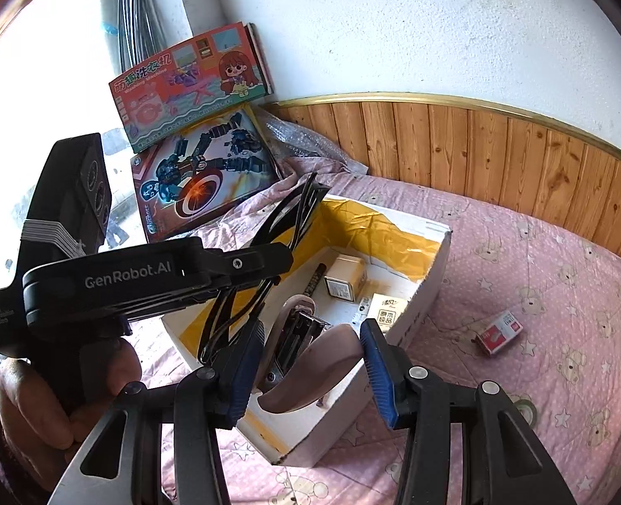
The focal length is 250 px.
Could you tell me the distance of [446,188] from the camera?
546 millimetres

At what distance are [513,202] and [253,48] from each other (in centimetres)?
85.0

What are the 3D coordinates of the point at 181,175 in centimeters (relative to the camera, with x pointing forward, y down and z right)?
(65.1, -22.8, -37.5)

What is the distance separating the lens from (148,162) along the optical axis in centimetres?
64.5

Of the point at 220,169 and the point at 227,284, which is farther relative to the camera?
the point at 220,169

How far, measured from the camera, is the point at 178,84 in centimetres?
57.5

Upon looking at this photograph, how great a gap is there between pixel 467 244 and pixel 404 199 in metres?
0.20

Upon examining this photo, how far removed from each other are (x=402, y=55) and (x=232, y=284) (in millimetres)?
581

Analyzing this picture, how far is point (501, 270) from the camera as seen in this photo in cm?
33.9

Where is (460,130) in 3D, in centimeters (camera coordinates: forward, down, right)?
(43.4, -26.4, 32.2)

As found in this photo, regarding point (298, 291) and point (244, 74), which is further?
point (244, 74)

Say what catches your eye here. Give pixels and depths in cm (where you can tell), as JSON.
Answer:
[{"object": "green tape roll", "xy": [525, 408]}, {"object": "red staple box", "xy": [502, 333], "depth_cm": 25.0}, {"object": "white stapler", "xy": [307, 358], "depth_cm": 10.3}]

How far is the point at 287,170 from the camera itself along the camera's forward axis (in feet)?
2.33

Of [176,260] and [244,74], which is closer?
[176,260]

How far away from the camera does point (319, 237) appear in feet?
1.46

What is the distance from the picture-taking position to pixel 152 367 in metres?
0.34

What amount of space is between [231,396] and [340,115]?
70.2cm

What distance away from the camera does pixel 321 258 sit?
1.489ft
